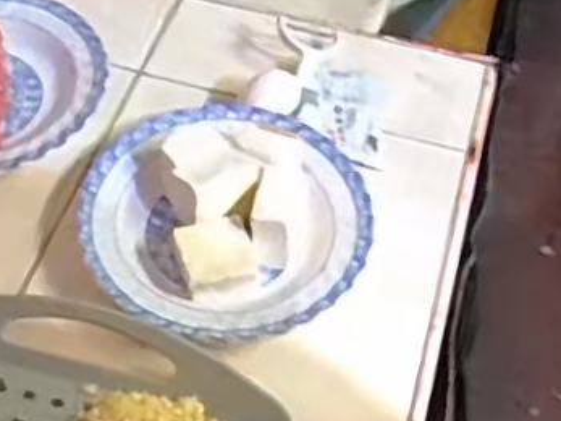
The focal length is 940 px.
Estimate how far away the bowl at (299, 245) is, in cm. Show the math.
Opposite edges: (76, 223), (373, 223)
Actual size ≈ 22.6 cm
Apparent size = 373 - 76 = 297 px
Distance from the camera = focal length * actual size / apparent size = 940 * 22.6 / 297 = 71.5 cm
